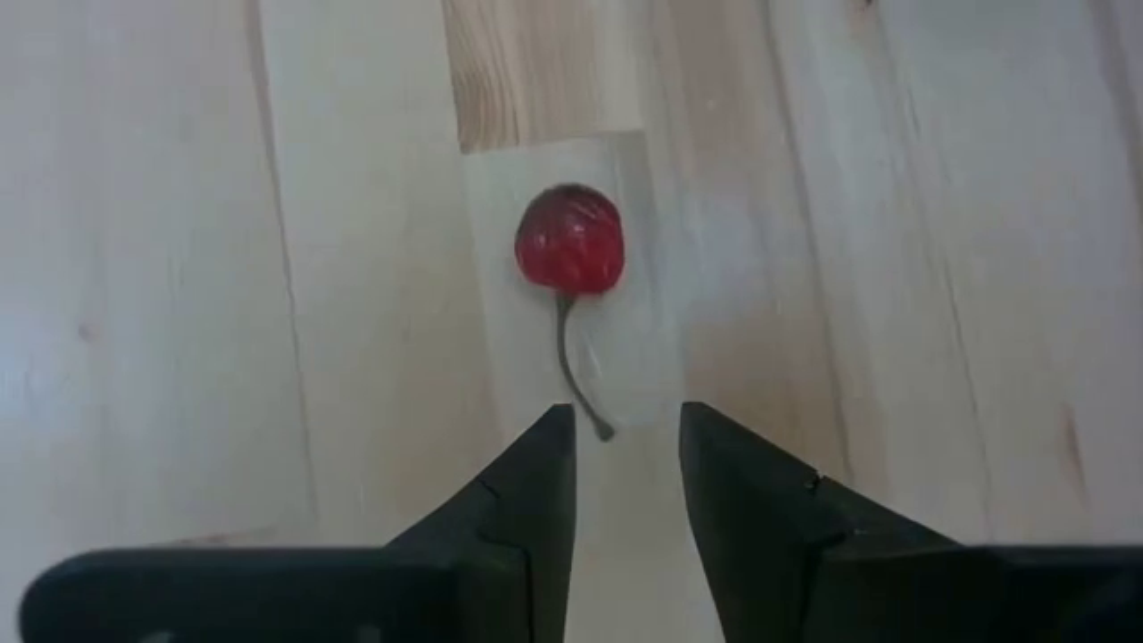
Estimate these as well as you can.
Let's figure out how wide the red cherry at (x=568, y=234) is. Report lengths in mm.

23mm.

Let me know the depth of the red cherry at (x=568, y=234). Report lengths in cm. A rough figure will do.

12cm.

